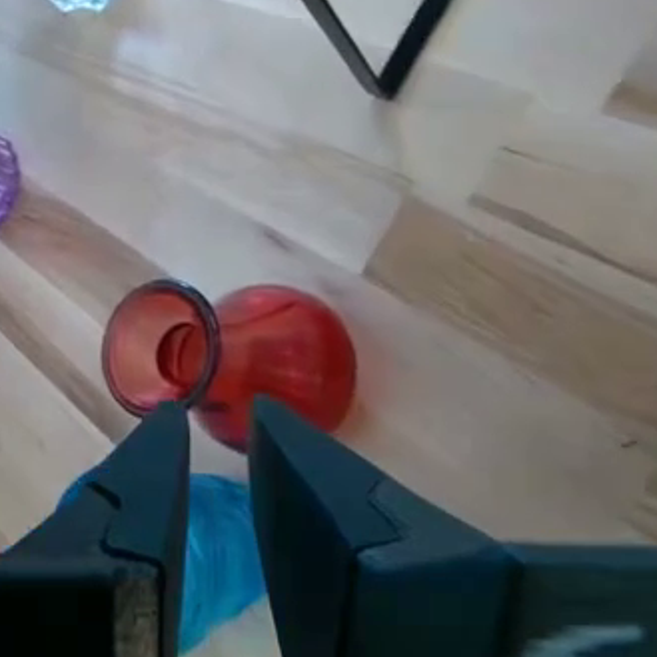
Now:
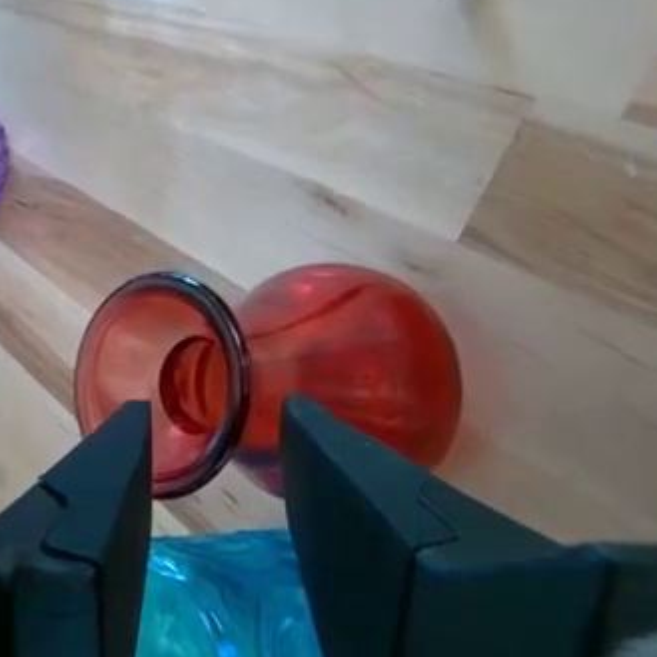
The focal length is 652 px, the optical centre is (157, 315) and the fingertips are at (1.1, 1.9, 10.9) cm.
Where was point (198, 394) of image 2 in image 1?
[178, 360]
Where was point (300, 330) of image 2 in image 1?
[251, 326]
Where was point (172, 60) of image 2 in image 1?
[164, 120]
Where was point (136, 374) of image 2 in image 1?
[146, 342]
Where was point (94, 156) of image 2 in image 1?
[95, 186]
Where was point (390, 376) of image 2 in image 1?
[310, 364]
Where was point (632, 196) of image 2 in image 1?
[468, 255]
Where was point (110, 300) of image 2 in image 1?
[132, 293]
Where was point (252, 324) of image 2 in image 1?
[222, 319]
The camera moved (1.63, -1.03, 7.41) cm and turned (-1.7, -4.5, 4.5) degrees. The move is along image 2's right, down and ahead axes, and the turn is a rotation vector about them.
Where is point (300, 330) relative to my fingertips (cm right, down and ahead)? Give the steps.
Same point in image 1: (251, 326)
Lens distortion: small
Without the rotation = (251, 326) rotated by (1.7, 4.5, -4.5) degrees = (304, 297)
Parallax in y = 297 - 330 = -33 px
Pixels from centre = 297 - 315 = -18 px
Depth = (focal length × move down - pixels from centre × move ahead) / parallax = (652 × (-1.03) - (-18) × 7.41) / (-33) = (-671.56 - (-133.38)) / (-33) = -538.18 / (-33) = 16.3 cm
Right of the camera = (x - centre x) × depth / focal length = (300 - 157) × 16.3 / 652 = 3.6 cm
Down from the camera = (y - centre y) × depth / focal length = (330 - 315) × 16.3 / 652 = 0.4 cm
From the fingertips = (right, down, depth) - fingertips = (3.6, 0.4, 16.3) - (1.1, 1.9, 10.9) = (2.5, -1.5, 5.4) cm
Between the fingers? no
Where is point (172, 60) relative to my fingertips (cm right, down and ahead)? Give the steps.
Same point in image 1: (164, 120)
Lens distortion: small
Without the rotation = (164, 120) rotated by (1.7, 4.5, -4.5) degrees = (199, 96)
Parallax in y = 96 - 60 = 36 px
Pixels from centre = 96 - 315 = -219 px
Depth = (focal length × move down - pixels from centre × move ahead) / parallax = (652 × (-1.03) - (-219) × 7.41) / 36 = (-671.56 - (-1622.79)) / 36 = 951.23 / 36 = 26.4 cm
Right of the camera = (x - centre x) × depth / focal length = (172 - 157) × 26.4 / 652 = 0.6 cm
Down from the camera = (y - centre y) × depth / focal length = (60 - 315) × 26.4 / 652 = -10.3 cm
From the fingertips = (right, down, depth) - fingertips = (0.6, -10.3, 26.4) - (1.1, 1.9, 10.9) = (-0.5, -12.2, 15.5) cm
Between the fingers? no
